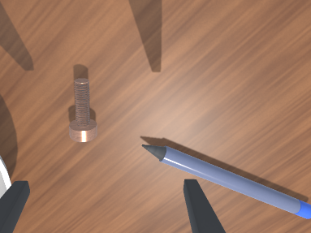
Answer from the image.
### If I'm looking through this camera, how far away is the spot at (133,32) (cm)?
approximately 13.3 cm

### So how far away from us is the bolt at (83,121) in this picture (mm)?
approximately 141 mm

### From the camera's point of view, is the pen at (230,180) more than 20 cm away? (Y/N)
N

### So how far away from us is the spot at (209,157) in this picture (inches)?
approximately 6.7 in

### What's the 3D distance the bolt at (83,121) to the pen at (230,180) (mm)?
approximately 97 mm

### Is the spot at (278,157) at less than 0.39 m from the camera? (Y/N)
Y

